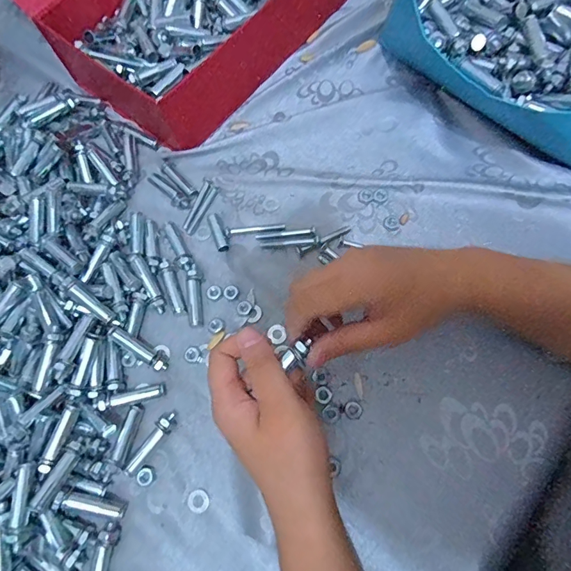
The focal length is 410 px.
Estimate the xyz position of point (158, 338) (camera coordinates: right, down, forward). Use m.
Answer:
(-0.110, 0.046, 0.359)

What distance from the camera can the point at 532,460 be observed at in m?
0.310

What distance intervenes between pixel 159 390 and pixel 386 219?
25.0 cm

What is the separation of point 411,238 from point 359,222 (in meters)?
0.049

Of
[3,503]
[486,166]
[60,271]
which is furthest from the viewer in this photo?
[486,166]

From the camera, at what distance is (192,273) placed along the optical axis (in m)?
0.366

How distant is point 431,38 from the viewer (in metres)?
0.357

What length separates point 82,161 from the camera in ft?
1.321

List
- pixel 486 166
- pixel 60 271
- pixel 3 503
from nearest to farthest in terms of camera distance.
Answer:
pixel 3 503 → pixel 60 271 → pixel 486 166

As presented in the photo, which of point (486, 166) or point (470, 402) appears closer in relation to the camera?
point (470, 402)

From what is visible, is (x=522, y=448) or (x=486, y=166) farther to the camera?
(x=486, y=166)

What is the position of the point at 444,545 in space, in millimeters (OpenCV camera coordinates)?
(113, 185, 294)

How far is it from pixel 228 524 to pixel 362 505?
10.2 centimetres

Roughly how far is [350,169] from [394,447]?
9.99 inches

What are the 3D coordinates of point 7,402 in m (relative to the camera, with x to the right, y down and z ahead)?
(-0.221, 0.093, 0.329)

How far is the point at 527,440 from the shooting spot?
0.314m

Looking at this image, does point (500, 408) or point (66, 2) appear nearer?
point (500, 408)

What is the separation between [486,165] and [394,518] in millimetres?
321

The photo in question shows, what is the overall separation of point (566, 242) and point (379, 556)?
0.997 feet

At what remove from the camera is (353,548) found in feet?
0.975

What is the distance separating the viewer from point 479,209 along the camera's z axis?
377mm

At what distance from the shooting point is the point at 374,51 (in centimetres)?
45.5

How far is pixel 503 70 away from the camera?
0.341 meters
